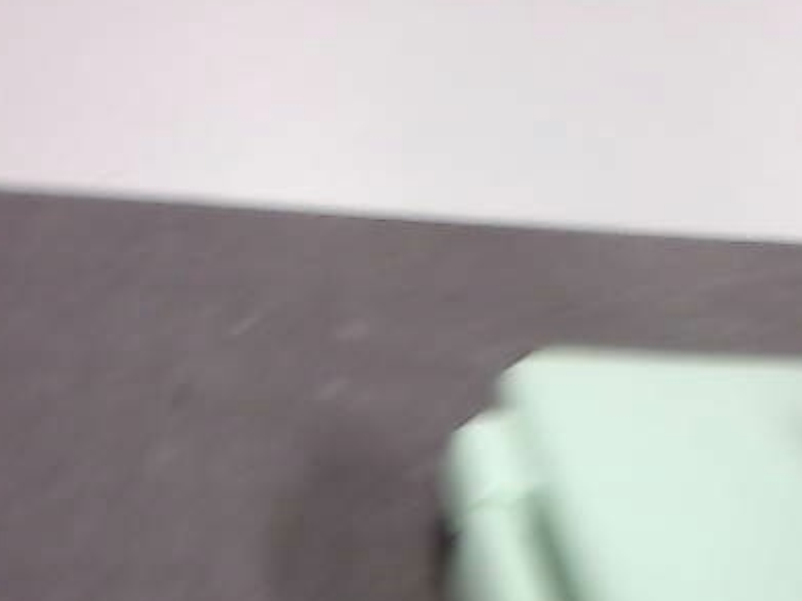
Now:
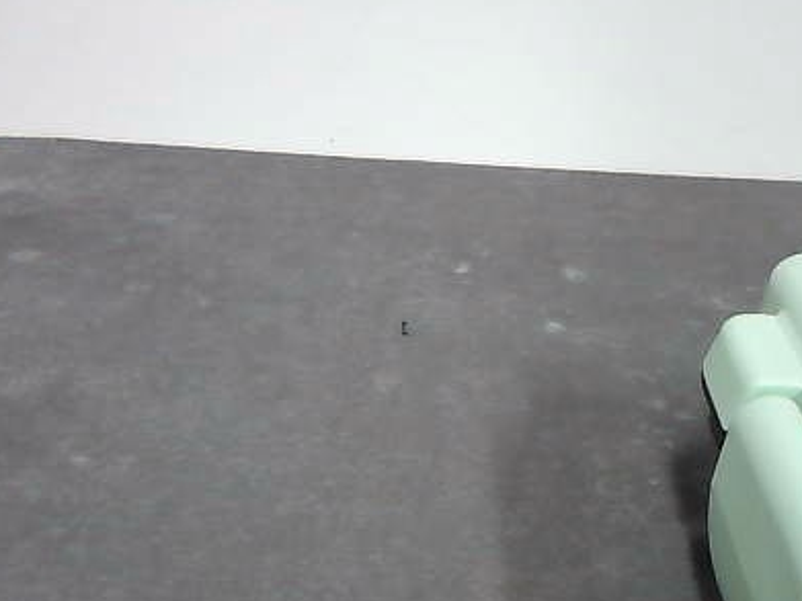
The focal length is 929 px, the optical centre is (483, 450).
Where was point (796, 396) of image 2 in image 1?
[517, 502]
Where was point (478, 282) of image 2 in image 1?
[259, 342]
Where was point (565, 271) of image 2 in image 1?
[344, 329]
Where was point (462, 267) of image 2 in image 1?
[243, 326]
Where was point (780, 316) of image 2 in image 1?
[514, 416]
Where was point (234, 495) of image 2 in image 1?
[7, 588]
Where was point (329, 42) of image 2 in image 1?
[104, 82]
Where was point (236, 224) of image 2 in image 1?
[8, 275]
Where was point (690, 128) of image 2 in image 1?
[466, 179]
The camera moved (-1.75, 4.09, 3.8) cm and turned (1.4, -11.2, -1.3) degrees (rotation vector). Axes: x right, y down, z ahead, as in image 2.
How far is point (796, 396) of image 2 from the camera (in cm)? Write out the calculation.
Same point in image 1: (517, 502)
Lens distortion: small
With the camera's turn undone = (517, 502) rotated by (-1.4, 11.2, 1.3) degrees = (701, 529)
Shift in y = 529 - 396 = 133 px
Pixels from centre = 529 - 450 = 79 px
Depth = (focal length * move down - pixels from centre * move ahead) / shift = (929 * 4.09 - 79 * 3.8) / 133 = (3799.61 - 300.2) / 133 = 3499.41 / 133 = 26.3 cm
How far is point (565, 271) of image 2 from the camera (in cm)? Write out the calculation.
Same point in image 1: (344, 329)
Lens distortion: small
With the camera's turn undone = (344, 329) rotated by (-1.4, 11.2, 1.3) degrees = (529, 352)
Shift in y = 352 - 271 = 81 px
Pixels from centre = 352 - 450 = -98 px
Depth = (focal length * move down - pixels from centre * move ahead) / shift = (929 * 4.09 - (-98) * 3.8) / 81 = (3799.61 - (-372.4)) / 81 = 4172.01 / 81 = 51.5 cm
